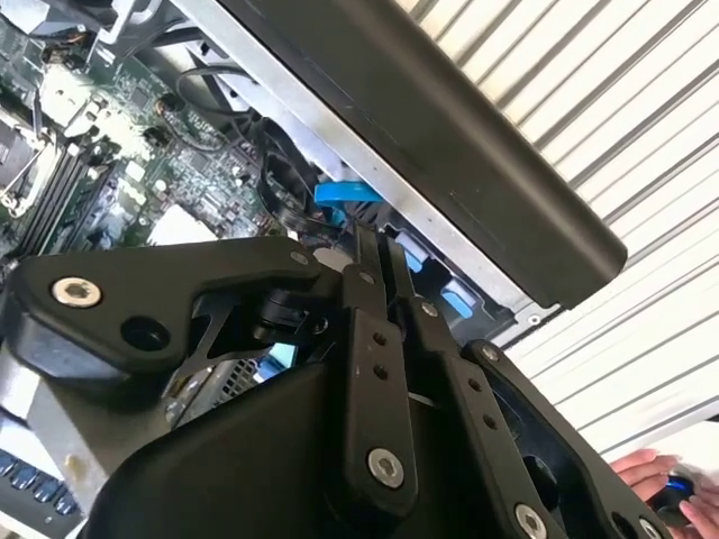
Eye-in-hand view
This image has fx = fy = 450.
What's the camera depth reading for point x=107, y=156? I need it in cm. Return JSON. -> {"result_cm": 34.7}
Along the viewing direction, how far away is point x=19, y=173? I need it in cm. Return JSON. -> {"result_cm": 36.6}
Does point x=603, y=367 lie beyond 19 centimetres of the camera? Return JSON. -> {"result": true}
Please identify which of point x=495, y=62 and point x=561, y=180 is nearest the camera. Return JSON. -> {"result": "point x=561, y=180"}
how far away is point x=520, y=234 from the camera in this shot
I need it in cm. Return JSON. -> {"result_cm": 16.7}
